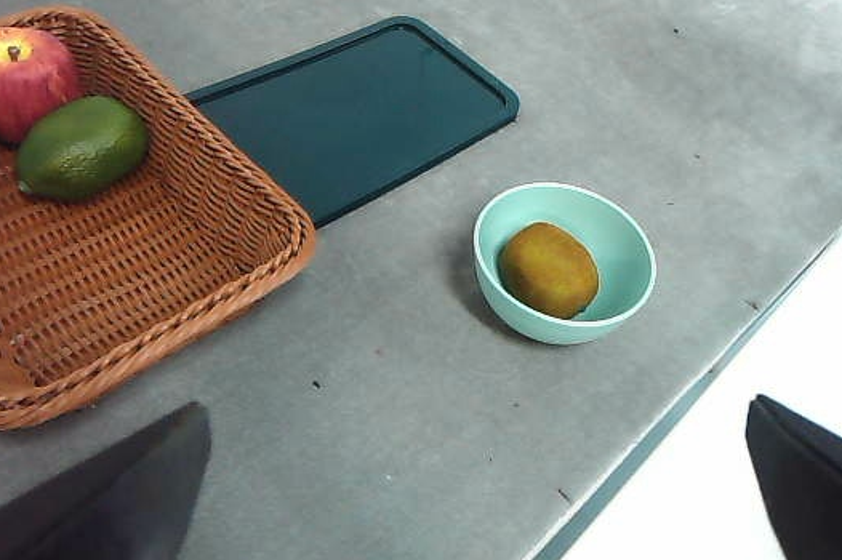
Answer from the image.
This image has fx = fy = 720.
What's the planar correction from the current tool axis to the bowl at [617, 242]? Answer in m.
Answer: Right 0.093 meters, down 0.105 meters.
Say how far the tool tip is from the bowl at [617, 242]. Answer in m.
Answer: 0.394 meters.
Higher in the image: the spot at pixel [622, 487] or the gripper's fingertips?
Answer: The gripper's fingertips.
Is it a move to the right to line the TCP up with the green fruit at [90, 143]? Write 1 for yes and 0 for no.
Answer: 0
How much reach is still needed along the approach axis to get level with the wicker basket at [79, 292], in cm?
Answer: 28.8 centimeters.
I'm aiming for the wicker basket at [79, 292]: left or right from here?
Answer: Left.
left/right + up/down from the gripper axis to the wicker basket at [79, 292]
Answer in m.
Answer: Left 0.238 meters, down 0.106 meters.
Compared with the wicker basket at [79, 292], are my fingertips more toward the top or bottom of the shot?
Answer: Bottom.
